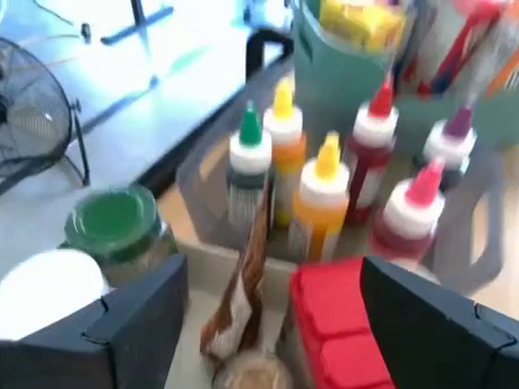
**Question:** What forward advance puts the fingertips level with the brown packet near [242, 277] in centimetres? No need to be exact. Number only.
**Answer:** 7

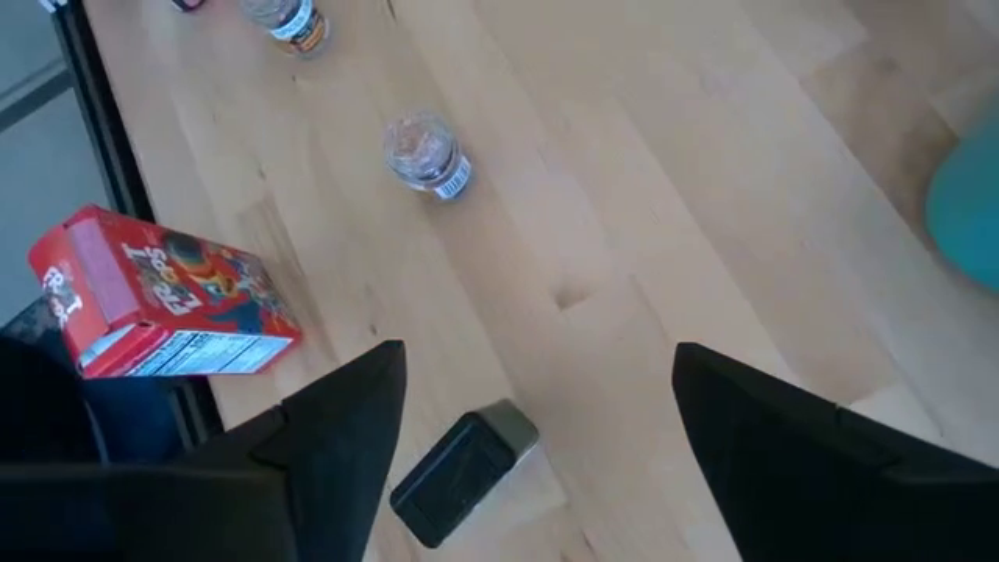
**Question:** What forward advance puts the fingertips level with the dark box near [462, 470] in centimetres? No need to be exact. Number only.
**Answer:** 8

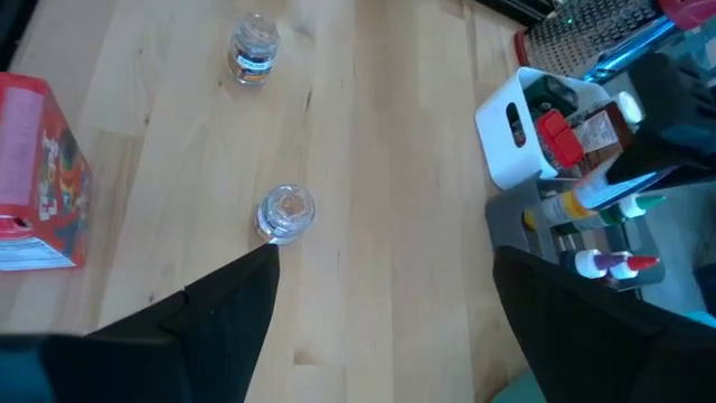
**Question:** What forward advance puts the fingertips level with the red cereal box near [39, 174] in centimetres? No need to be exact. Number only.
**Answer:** 6

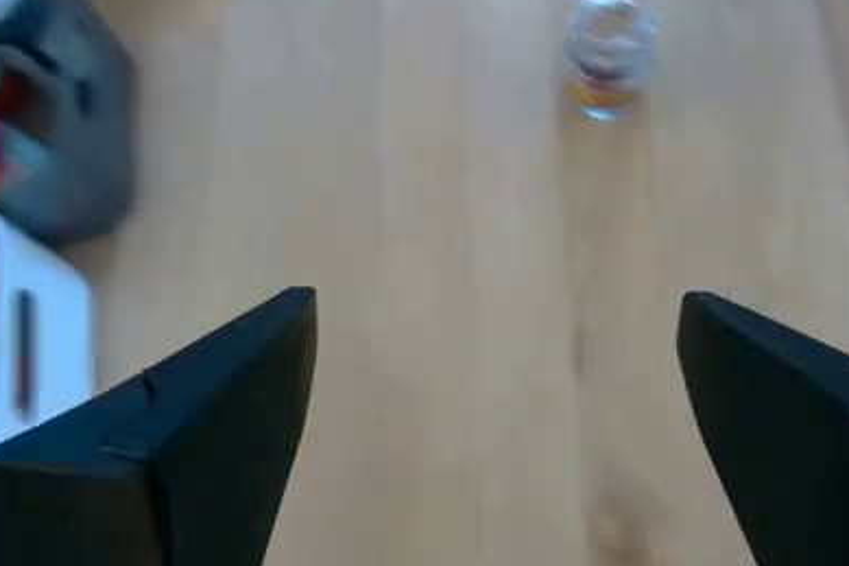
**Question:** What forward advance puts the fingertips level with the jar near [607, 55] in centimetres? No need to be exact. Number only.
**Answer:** 23

